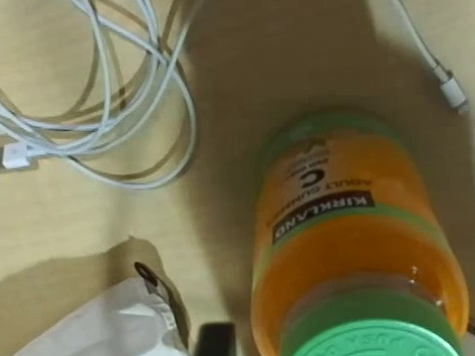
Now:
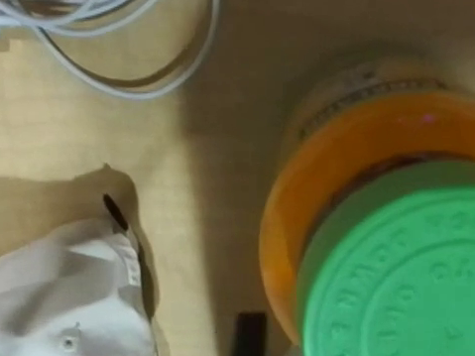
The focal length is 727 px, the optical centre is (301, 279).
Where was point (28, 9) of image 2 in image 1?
[48, 138]
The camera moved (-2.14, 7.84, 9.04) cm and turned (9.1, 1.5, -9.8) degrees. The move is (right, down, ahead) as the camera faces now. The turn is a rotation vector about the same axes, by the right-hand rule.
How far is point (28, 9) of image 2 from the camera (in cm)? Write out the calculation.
Same point in image 1: (48, 138)
Lens distortion: small
Without the rotation = (48, 138) rotated by (-9.1, -1.5, 9.8) degrees = (50, 212)
Shift in y = 212 - 9 = 203 px
Pixels from centre = 212 - 279 = -67 px
Depth = (focal length * move down - pixels from centre * move ahead) / shift = (727 * 7.84 - (-67) * 9.04) / 203 = (5699.68 - (-605.68)) / 203 = 6305.36 / 203 = 31.1 cm
